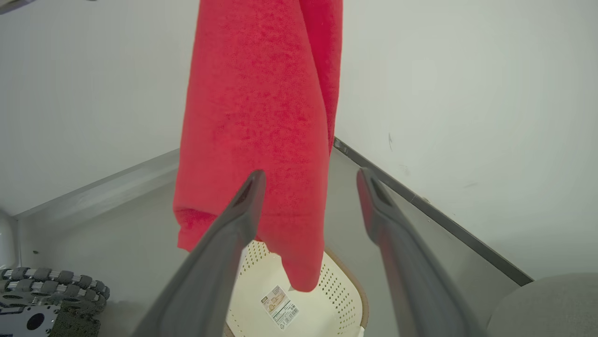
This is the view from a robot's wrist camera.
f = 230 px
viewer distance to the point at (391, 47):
60 cm.
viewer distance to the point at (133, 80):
62 cm.
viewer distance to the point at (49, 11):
43 cm.
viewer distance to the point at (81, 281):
45 cm.
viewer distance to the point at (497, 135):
56 cm.
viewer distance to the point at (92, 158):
67 cm.
